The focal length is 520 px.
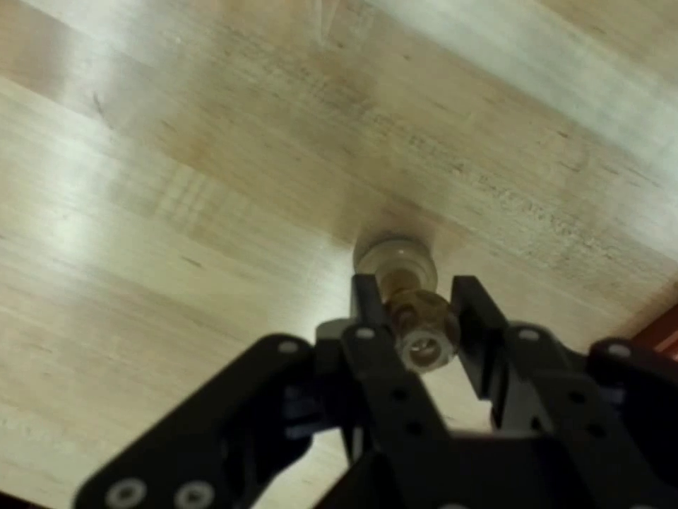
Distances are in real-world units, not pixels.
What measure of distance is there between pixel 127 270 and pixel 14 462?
11.6 centimetres

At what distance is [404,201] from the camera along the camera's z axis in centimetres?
20.1

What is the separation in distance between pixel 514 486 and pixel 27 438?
23.1cm

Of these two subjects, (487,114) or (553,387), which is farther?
(487,114)

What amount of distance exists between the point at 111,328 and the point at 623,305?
214 millimetres

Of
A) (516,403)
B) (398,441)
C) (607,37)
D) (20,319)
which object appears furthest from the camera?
(20,319)

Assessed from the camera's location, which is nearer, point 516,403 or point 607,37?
point 516,403

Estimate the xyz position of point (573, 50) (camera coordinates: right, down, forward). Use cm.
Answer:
(8.2, -7.2, 18.4)

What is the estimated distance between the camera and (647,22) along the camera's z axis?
7.17 inches

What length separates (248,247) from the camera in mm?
206

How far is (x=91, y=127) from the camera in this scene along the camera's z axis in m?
0.19

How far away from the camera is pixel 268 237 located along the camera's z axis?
0.20 m

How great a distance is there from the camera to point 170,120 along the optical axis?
18.8 cm

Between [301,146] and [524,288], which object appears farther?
[524,288]

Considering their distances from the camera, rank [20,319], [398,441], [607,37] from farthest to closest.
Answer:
[20,319], [607,37], [398,441]

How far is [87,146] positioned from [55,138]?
12 mm

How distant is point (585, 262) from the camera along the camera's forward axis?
0.21 metres

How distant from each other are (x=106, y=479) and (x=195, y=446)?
1.4cm

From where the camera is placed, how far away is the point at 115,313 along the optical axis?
0.21 meters

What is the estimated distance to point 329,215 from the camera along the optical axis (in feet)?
0.66

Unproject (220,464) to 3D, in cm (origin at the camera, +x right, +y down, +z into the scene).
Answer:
(-2.0, 3.5, 8.6)

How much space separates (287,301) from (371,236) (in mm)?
44

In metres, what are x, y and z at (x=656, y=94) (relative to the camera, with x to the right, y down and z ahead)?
(0.115, -0.058, 0.191)
